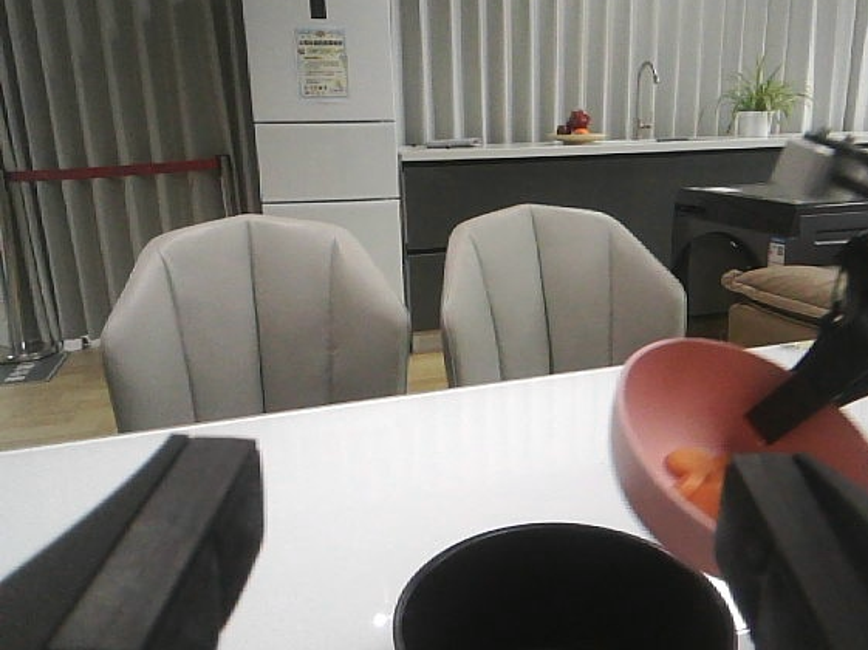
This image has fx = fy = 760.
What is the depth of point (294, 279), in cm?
132.7
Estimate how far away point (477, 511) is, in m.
0.66
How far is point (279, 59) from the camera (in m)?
2.97
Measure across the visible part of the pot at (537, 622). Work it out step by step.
True span: about 16.3 cm
Opposite edges: (395, 623), (732, 623)
Apparent span = 732 - 395 = 337 px
